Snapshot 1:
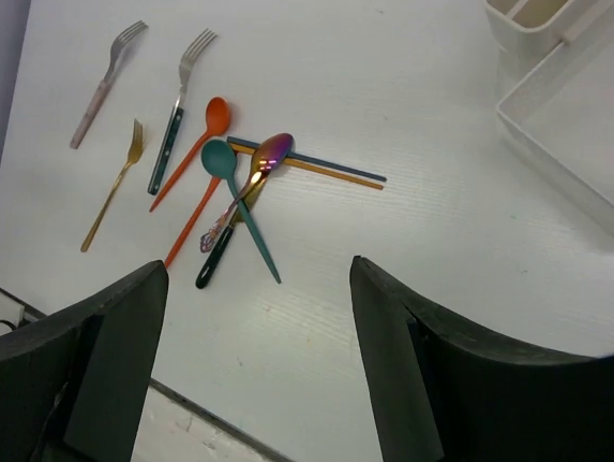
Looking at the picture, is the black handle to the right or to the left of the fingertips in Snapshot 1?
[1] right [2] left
[2] left
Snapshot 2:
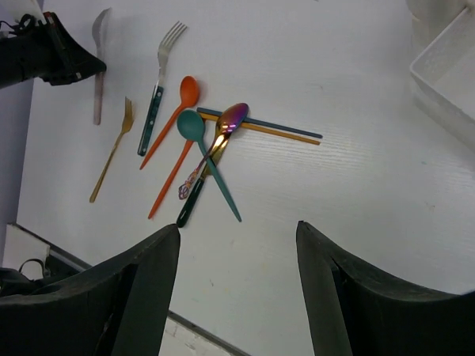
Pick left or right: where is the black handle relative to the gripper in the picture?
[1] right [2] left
[2] left
